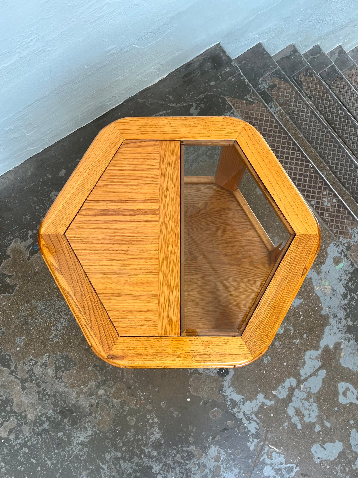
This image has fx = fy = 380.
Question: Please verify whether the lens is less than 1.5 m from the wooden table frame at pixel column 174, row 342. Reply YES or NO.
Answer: YES

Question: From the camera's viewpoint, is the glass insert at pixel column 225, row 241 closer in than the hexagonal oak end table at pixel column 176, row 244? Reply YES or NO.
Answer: NO

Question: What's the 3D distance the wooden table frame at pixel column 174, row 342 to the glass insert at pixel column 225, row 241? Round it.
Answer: 30 cm

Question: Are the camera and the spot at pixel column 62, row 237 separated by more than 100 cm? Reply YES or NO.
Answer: NO

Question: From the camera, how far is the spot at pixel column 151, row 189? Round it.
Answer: 86 cm

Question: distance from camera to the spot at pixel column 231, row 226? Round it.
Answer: 99 cm

